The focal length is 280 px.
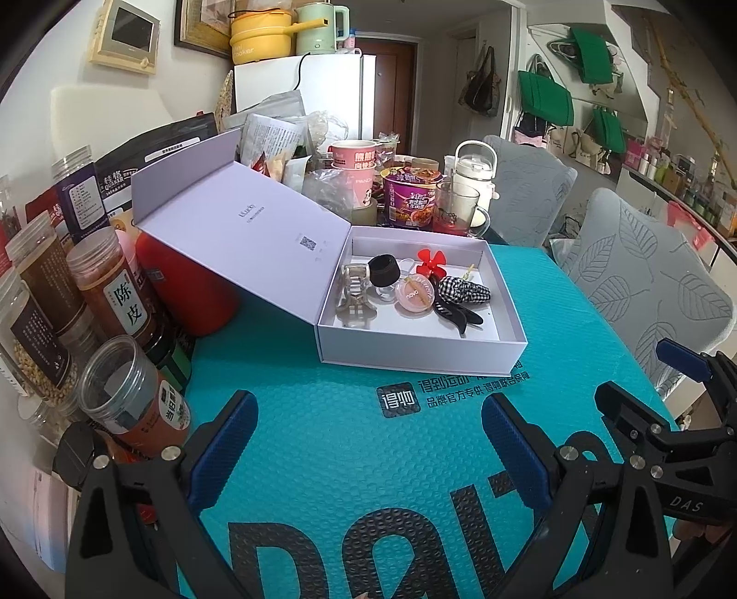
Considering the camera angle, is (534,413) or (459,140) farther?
(459,140)

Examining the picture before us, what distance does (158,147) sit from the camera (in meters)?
0.253

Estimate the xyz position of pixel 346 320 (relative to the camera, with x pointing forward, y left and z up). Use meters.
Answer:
(0.357, 0.026, -0.011)

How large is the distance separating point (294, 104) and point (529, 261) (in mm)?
589

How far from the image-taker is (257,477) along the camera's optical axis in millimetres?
210

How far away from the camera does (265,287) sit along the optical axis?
0.263 meters

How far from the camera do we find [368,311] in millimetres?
371

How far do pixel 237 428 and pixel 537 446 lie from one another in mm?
103

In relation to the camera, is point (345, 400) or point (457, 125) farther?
point (457, 125)

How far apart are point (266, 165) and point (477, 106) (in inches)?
81.80

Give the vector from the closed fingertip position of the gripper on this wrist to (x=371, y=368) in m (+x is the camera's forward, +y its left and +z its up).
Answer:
(0.177, -0.004, -0.028)

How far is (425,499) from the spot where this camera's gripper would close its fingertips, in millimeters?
154

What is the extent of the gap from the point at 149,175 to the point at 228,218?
111 millimetres

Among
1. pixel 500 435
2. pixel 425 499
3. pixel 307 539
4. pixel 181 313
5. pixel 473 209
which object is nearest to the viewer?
pixel 500 435

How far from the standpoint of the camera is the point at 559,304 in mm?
392

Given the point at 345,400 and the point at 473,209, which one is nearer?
the point at 345,400

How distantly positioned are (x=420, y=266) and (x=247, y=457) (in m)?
0.334

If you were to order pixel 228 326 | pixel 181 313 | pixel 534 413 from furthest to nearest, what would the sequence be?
pixel 228 326 → pixel 181 313 → pixel 534 413

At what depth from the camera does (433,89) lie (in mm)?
2561

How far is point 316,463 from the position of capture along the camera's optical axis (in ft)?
0.742

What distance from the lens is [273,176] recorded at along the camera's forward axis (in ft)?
1.399

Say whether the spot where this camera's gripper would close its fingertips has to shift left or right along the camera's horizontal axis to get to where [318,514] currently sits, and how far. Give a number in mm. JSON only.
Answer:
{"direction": "left", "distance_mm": 40}

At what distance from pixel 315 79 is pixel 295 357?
963 mm

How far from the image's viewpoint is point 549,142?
145.5 cm

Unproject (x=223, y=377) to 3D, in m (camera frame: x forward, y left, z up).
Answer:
(0.288, 0.164, -0.075)

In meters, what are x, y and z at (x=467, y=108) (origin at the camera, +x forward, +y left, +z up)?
(1.806, -0.837, 1.699)

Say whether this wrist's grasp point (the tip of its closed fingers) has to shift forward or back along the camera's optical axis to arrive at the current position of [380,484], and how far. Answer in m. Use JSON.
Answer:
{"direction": "forward", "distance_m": 0.083}
